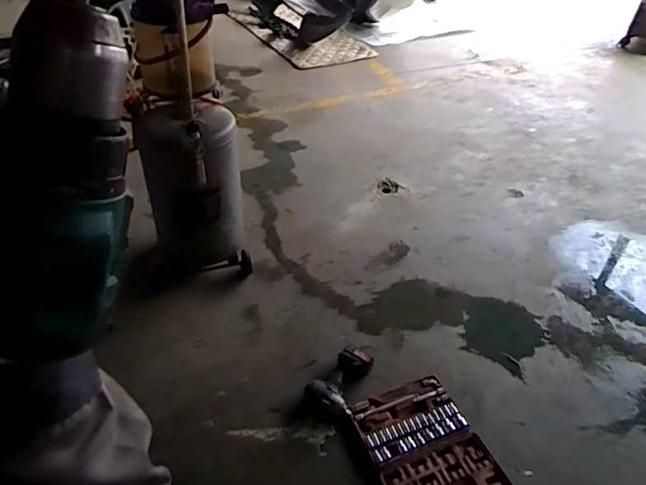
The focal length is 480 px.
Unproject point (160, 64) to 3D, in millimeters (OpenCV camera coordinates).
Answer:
(-562, -613, 1653)

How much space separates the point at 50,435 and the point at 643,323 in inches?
96.30

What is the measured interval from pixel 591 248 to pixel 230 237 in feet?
6.081

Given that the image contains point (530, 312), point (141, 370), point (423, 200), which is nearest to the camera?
point (141, 370)

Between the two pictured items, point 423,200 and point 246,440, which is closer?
point 246,440

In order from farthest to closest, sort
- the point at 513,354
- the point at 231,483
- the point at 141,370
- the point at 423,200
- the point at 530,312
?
1. the point at 423,200
2. the point at 530,312
3. the point at 513,354
4. the point at 141,370
5. the point at 231,483

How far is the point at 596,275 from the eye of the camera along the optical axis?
2.354m

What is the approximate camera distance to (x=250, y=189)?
105.96 inches

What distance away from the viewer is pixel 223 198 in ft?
6.433

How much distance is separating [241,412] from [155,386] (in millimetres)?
327

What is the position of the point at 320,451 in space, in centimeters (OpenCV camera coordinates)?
(-0.7, 69.1, 158.3)

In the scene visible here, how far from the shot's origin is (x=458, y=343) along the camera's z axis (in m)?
1.952

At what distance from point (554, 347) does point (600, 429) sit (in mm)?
387

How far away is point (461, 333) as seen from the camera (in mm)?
2004

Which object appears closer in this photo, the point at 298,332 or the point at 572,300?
the point at 298,332

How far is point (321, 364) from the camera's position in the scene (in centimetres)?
185.8

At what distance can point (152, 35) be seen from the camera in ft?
5.097

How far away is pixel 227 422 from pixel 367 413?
48.7cm

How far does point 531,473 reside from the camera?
1.553 m

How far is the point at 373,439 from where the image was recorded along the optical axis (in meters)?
1.597

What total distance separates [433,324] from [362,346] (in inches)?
12.88

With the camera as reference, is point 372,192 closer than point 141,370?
No

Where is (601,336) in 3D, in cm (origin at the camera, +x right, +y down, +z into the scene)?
(118.7, 40.3, 204.4)
